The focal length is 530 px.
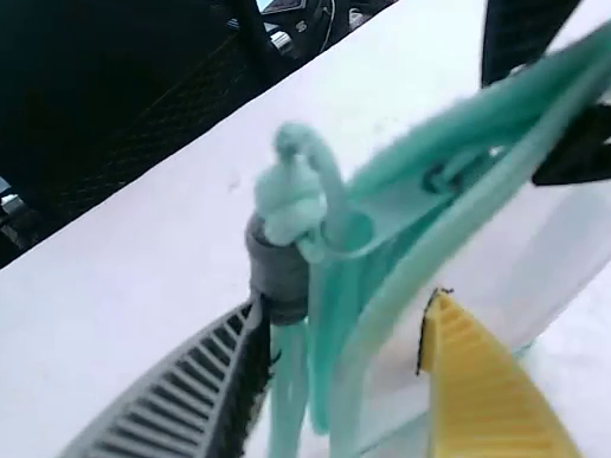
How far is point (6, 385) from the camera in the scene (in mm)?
399

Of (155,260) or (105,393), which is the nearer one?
(105,393)

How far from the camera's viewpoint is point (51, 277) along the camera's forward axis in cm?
47.6

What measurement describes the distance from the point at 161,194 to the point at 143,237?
0.185ft

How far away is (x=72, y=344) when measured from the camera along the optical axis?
0.41 meters

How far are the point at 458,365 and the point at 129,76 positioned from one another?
2.525 ft

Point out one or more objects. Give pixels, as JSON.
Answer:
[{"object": "knotted teal cord", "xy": [297, 192]}]

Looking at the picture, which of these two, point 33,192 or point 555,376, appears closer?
point 555,376

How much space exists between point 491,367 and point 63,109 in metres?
0.77

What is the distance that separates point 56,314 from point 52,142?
16.20 inches

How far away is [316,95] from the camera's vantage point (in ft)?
1.81

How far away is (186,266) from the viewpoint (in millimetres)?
428

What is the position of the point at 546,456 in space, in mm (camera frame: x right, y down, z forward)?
(36, 34, 81)

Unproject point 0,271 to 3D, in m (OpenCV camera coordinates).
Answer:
(-0.288, 0.040, 0.507)

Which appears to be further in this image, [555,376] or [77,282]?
[77,282]

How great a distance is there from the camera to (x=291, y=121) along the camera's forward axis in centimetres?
52.9

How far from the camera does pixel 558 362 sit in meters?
0.28

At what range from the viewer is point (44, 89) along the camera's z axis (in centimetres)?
71.8
